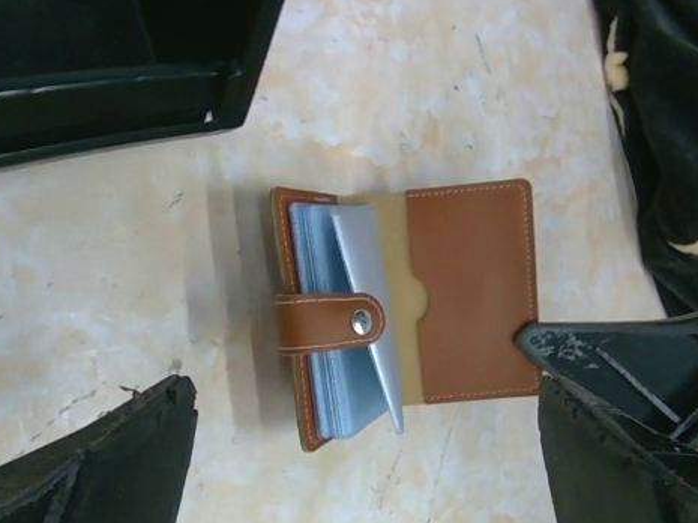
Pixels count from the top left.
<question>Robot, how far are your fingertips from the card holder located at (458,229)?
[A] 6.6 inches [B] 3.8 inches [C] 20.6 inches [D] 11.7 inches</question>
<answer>[A] 6.6 inches</answer>
